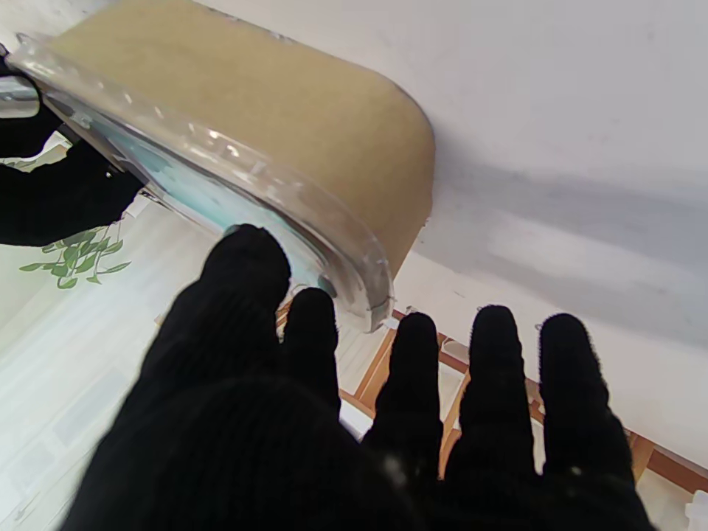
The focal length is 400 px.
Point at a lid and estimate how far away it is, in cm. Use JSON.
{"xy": [239, 186], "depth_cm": 10.9}
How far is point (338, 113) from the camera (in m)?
0.121
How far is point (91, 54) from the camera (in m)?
0.132
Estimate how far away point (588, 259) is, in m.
0.158
